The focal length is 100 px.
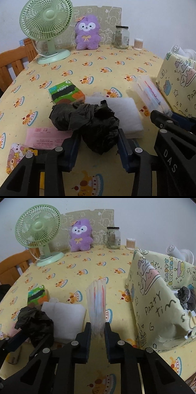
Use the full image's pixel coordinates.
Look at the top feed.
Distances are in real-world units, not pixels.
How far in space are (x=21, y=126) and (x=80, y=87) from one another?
15.8 cm

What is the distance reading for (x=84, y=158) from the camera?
116 millimetres

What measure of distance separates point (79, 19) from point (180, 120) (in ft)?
2.063

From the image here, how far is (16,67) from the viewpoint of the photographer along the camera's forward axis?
542mm

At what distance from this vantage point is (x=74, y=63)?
1.191 ft

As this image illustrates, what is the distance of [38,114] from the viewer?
0.175 m

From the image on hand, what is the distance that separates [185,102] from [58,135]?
215 mm

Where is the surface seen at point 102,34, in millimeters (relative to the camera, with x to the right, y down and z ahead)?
(32, -407, 562)

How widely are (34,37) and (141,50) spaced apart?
569 millimetres

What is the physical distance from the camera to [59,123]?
118 mm

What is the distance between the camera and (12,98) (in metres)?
0.217

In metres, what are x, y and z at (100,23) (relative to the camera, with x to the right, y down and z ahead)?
(0.015, -0.467, 0.509)

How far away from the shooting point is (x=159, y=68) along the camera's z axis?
1.082ft

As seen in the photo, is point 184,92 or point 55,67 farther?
point 55,67

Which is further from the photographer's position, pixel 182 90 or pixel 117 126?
pixel 182 90

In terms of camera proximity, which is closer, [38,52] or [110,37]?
[38,52]

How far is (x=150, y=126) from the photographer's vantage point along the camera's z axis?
15.0cm
